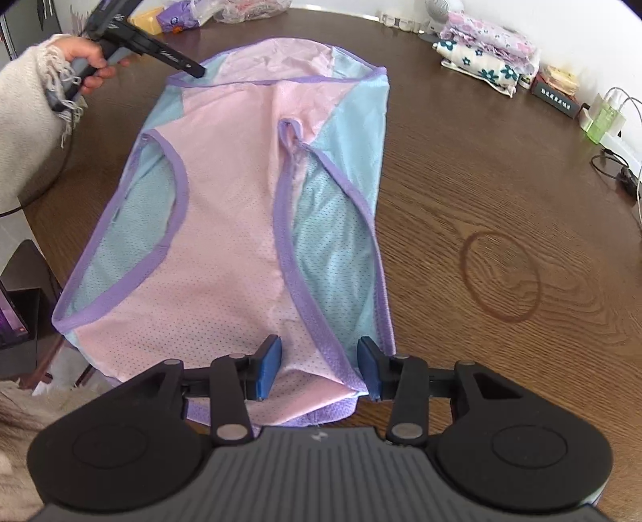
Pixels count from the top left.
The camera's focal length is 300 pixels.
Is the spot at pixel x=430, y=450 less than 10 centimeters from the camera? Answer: yes
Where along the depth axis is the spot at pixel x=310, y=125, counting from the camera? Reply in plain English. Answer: 26.2 centimeters, roughly.
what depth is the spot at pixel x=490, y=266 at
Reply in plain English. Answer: That's 20.0 centimeters.
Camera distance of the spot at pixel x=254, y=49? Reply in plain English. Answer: Looks like 36.6 centimeters.
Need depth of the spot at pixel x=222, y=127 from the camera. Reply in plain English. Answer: Close to 26.4 centimeters.
